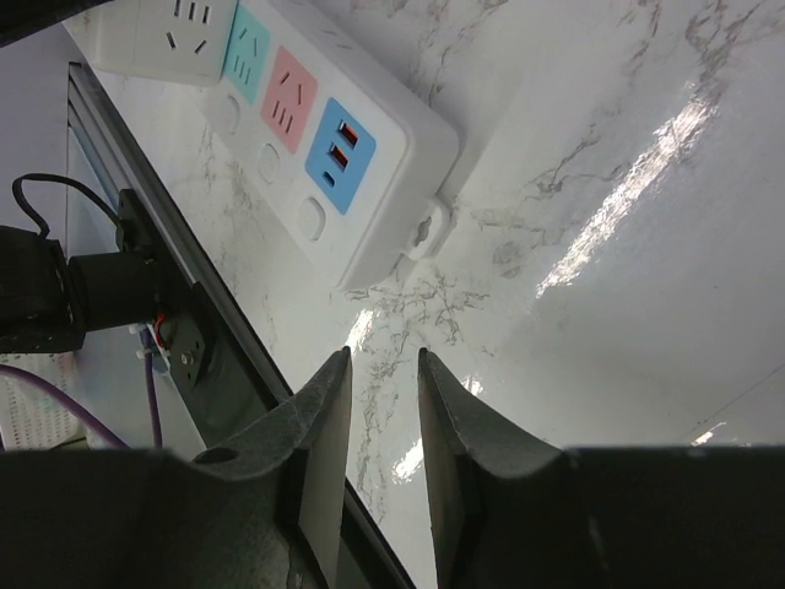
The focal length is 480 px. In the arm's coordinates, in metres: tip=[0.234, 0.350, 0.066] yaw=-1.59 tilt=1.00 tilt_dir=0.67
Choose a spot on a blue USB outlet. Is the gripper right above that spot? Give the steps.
Blue USB outlet: at (341, 150)
Spot straight below the gripper: (485, 331)
Error right in the picture: about -0.045 m
Error up in the picture: about 0.070 m
Picture right, in the arm's axes = (cos(yaw), sin(yaw)) = (cos(-1.59), sin(-1.59)) = (-0.019, -1.000)
Picture up, in the arm's axes = (-sin(yaw), cos(yaw)) = (1.000, -0.019)
Move = error right * picture right + error up * picture up = -0.045 * (-0.019, -1.000) + 0.070 * (1.000, -0.019) = (0.071, 0.044) m
Target = tip + move = (0.234, 0.350) + (0.071, 0.044) = (0.305, 0.394) m
Distance to move = sqrt(0.071^2 + 0.044^2) = 0.084 m
Lined up (within 0.02 m)? 0.084 >= 0.02, so no
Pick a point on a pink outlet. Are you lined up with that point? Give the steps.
Pink outlet: at (292, 86)
Spot straight below the gripper: (485, 331)
Error right in the picture: about -0.076 m
Error up in the picture: about 0.100 m
Picture right, in the arm's axes = (cos(yaw), sin(yaw)) = (cos(-1.59), sin(-1.59)) = (-0.019, -1.000)
Picture up, in the arm's axes = (-sin(yaw), cos(yaw)) = (1.000, -0.019)
Move = error right * picture right + error up * picture up = -0.076 * (-0.019, -1.000) + 0.100 * (1.000, -0.019) = (0.101, 0.074) m
Target = tip + move = (0.234, 0.350) + (0.101, 0.074) = (0.335, 0.424) m
Distance to move = sqrt(0.101^2 + 0.074^2) = 0.125 m
Lined up (within 0.02 m)? 0.125 >= 0.02, so no
